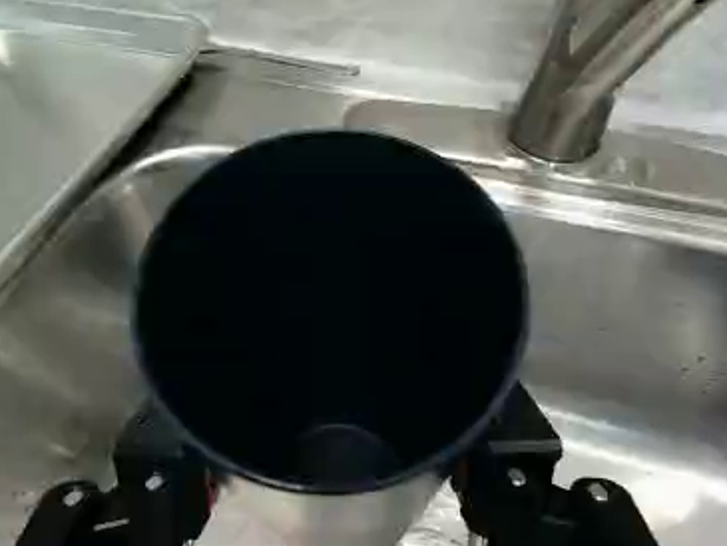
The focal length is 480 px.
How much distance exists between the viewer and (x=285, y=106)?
0.343 meters

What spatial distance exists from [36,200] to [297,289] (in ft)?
0.722

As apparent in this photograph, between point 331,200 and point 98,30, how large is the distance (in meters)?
0.362

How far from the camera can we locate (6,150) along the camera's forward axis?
30.2 cm

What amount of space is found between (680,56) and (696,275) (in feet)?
0.493

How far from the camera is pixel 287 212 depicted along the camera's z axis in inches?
5.29

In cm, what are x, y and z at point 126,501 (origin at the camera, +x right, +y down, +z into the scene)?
(-6.0, 5.8, 11.6)

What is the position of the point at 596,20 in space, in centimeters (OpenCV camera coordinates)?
(10.7, -11.5, 22.2)

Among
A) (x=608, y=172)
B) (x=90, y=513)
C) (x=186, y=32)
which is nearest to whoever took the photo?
(x=90, y=513)

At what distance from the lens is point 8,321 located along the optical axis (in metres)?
0.238

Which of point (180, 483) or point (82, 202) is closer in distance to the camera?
point (180, 483)

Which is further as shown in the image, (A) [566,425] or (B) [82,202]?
(A) [566,425]

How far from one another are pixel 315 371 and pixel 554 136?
0.198 metres

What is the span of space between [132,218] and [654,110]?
372mm

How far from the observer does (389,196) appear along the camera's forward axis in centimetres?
13.6

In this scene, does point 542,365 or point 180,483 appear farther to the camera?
point 542,365

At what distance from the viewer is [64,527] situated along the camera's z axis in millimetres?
104

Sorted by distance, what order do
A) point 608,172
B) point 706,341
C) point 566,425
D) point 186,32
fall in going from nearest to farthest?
point 608,172
point 706,341
point 186,32
point 566,425

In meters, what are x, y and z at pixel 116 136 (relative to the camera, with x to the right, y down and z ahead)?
(-0.151, -0.084, 0.281)

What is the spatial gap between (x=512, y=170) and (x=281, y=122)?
0.522 ft

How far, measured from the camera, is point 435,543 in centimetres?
37.5

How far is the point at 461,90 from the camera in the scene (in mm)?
364

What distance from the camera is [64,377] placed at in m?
0.285
